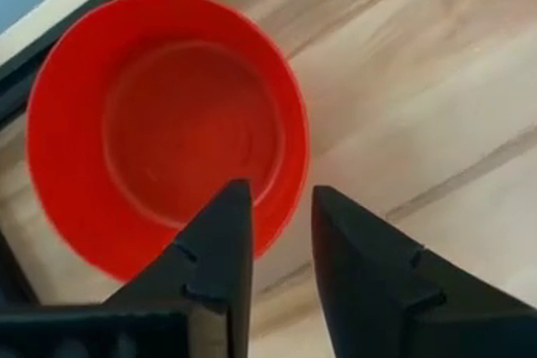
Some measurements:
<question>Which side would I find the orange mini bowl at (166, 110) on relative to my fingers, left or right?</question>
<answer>Left for the orange mini bowl at (166, 110).</answer>
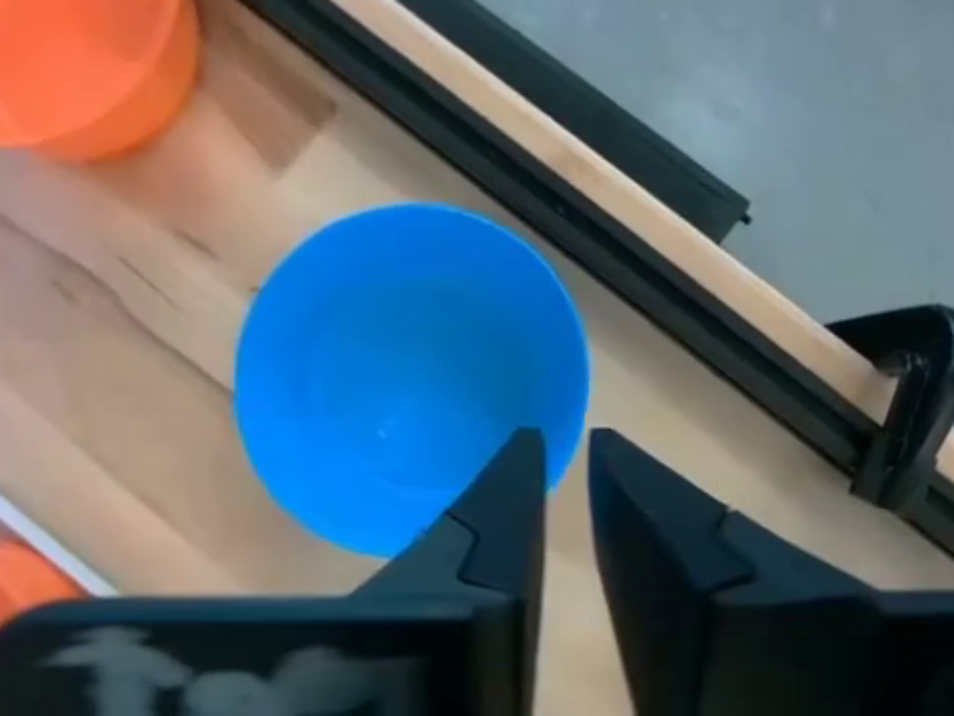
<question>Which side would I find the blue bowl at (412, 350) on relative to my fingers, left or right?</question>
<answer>Left for the blue bowl at (412, 350).</answer>
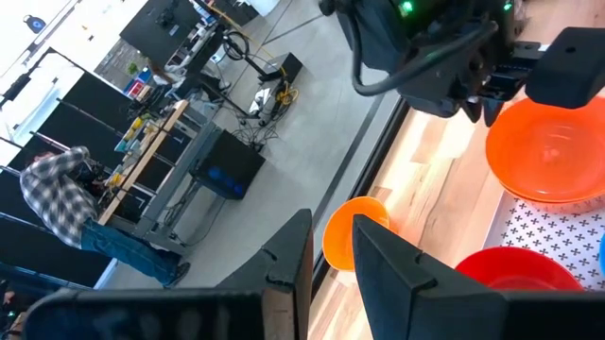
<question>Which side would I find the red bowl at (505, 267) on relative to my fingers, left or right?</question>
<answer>Right for the red bowl at (505, 267).</answer>
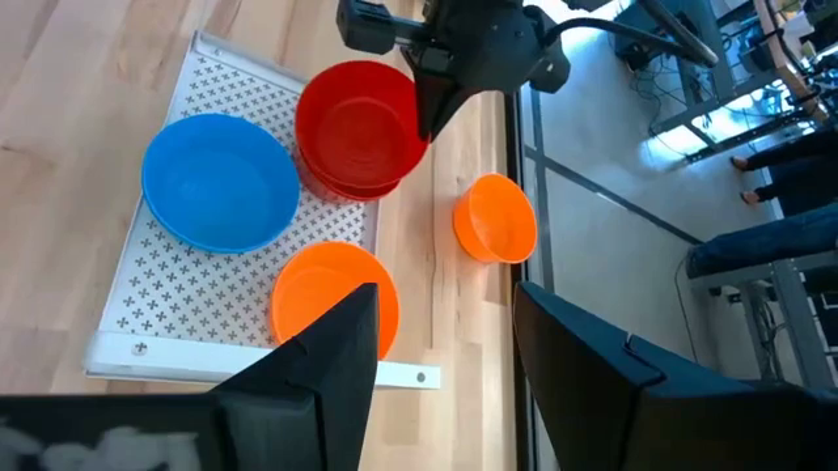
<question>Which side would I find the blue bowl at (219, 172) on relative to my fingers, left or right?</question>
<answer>Left for the blue bowl at (219, 172).</answer>
